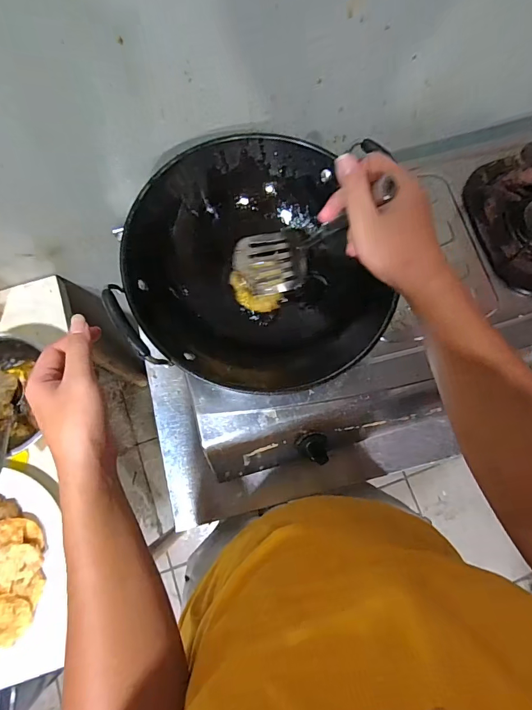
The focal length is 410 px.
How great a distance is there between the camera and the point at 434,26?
484 mm

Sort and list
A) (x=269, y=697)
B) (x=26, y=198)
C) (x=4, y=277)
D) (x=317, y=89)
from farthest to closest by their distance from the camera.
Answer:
(x=4, y=277), (x=26, y=198), (x=317, y=89), (x=269, y=697)

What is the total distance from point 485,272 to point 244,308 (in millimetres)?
342

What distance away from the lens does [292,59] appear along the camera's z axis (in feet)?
1.558

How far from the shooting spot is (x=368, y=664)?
0.709 ft

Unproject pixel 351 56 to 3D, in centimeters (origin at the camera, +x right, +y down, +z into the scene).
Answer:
(10.0, -35.1, 48.0)

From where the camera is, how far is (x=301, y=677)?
0.226 m

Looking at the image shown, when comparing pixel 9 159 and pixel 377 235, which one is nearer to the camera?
pixel 377 235

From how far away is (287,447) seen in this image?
21.79 inches

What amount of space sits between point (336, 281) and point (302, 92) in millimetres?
239

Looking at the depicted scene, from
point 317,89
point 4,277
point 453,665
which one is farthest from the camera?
point 4,277

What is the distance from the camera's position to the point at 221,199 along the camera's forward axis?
51.2 cm

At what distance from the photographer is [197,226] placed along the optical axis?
501 mm

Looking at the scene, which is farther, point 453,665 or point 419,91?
point 419,91

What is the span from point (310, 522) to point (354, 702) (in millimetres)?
183

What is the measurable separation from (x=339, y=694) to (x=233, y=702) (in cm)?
6.2

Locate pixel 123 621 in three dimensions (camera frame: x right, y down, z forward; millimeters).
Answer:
(-111, 208, 318)

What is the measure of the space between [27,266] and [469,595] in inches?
28.63

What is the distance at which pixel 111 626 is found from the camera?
313 mm

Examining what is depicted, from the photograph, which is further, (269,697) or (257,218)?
(257,218)

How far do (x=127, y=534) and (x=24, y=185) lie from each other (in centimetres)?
48.6

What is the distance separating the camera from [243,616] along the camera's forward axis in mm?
308

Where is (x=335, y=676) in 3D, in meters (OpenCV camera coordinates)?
(0.037, 0.172, 0.218)
